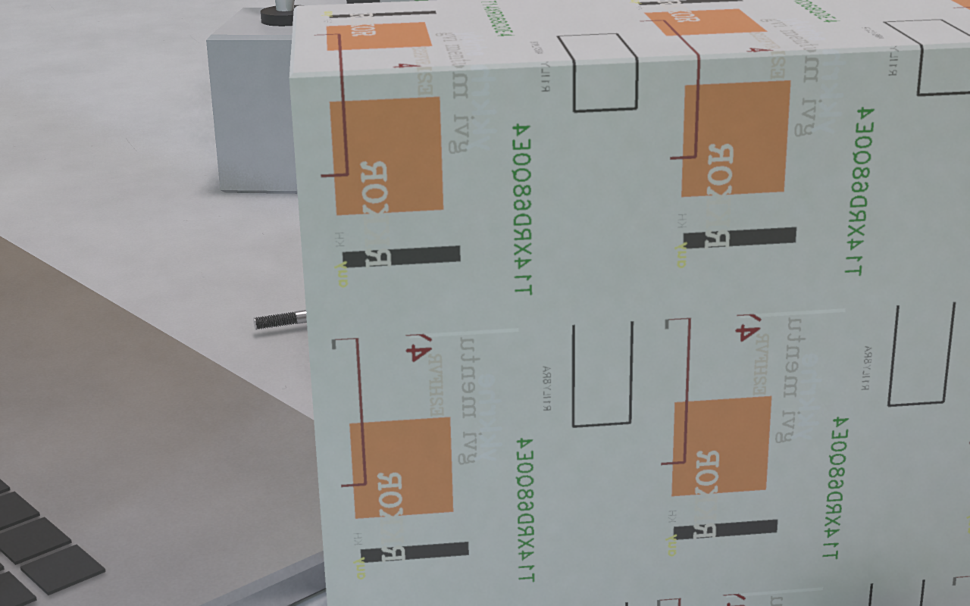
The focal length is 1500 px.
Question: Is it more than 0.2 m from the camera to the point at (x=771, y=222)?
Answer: yes

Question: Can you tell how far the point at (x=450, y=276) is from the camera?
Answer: 0.299 m

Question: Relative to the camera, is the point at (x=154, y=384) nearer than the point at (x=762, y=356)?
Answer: no

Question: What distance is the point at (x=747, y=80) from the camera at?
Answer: 0.289 m

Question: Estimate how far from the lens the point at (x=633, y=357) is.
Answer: 0.310 m

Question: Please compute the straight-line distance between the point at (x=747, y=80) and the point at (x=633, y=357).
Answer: 0.061 m

